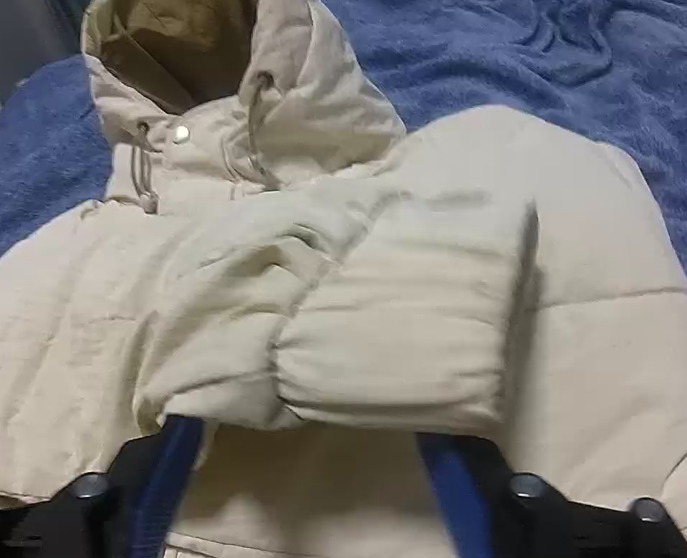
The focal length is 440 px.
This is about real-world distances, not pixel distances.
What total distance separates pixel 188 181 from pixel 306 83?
4.36 inches

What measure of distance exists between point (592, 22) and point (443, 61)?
0.755 feet

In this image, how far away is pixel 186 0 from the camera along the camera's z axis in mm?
334

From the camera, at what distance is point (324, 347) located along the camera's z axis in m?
0.099

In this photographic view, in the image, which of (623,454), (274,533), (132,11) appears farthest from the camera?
(132,11)

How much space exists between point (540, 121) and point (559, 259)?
0.131m

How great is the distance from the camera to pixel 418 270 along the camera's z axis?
10.7 centimetres

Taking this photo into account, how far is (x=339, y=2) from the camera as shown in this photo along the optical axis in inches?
22.12

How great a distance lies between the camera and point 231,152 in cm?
29.7

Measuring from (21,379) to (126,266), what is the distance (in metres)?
0.095

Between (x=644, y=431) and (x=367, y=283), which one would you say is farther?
(x=644, y=431)

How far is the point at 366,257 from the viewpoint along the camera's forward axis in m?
0.112

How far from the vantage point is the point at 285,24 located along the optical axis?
25.9 centimetres

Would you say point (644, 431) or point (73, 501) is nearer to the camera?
point (73, 501)

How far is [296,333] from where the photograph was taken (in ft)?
0.334

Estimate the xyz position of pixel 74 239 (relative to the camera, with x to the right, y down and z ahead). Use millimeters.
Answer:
(-212, -33, 303)

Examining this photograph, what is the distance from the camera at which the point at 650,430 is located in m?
0.132

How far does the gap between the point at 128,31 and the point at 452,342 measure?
422mm

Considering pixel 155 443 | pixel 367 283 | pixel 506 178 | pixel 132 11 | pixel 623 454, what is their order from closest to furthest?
pixel 155 443 → pixel 367 283 → pixel 623 454 → pixel 506 178 → pixel 132 11

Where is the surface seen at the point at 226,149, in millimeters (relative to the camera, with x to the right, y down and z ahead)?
(-83, -93, 299)

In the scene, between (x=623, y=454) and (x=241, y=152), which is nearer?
(x=623, y=454)

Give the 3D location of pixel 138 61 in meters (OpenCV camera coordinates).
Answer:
(-0.192, -0.211, 0.354)

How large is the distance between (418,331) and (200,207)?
0.769 ft
